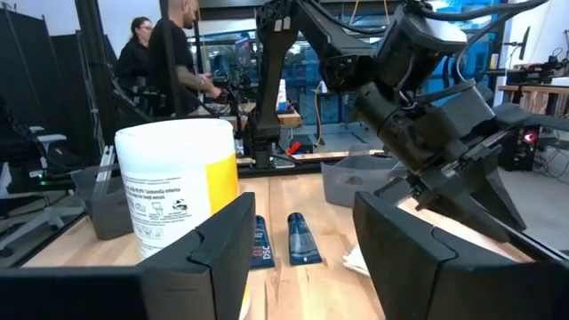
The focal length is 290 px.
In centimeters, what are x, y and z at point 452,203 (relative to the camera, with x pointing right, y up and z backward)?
(16.2, -4.3, -27.4)

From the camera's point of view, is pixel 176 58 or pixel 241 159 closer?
pixel 241 159

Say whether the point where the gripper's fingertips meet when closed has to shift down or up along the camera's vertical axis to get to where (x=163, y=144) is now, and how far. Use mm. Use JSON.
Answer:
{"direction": "up", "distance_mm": 29}

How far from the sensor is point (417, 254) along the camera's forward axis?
0.221 feet

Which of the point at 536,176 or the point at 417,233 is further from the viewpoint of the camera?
the point at 536,176

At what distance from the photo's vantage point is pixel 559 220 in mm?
2090

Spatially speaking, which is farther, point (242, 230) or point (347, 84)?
point (347, 84)

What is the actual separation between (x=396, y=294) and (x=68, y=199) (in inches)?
114.73

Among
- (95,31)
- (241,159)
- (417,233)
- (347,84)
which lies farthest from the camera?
(241,159)

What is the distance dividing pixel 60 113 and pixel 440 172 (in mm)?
3828

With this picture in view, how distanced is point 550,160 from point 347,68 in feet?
12.80

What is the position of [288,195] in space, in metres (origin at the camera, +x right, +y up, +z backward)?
(0.013, -0.081, -0.637)

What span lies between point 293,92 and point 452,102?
5.10m

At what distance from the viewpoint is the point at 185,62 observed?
1.84 meters

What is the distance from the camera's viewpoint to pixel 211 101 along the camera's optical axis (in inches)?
81.27

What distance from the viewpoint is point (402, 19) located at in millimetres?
271

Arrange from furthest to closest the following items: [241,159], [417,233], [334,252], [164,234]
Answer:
[241,159], [334,252], [164,234], [417,233]

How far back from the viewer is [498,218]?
27.6 centimetres

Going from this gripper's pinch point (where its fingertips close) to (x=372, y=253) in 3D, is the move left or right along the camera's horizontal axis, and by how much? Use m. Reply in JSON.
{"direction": "right", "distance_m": 0.018}

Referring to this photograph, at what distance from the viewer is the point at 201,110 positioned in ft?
6.44

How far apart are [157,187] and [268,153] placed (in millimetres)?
526

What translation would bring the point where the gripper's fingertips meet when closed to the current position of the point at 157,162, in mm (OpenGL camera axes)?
(-109, 15, -120)

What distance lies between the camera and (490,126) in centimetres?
28.9

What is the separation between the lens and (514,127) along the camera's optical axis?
29.1cm

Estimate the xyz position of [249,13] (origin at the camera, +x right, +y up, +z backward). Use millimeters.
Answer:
(-569, 2481, -4954)

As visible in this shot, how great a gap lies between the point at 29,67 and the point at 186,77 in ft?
6.86

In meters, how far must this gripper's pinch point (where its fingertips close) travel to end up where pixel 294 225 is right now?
0.37
